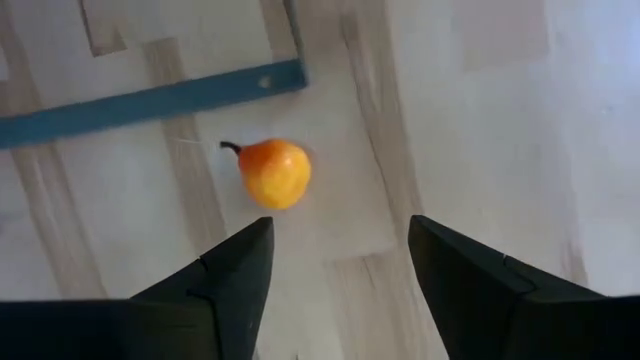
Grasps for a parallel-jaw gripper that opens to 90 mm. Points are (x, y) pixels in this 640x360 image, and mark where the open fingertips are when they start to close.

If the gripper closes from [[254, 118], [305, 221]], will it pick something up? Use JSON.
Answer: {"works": true}

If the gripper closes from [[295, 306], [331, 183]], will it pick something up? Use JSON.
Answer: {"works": false, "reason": "misses"}

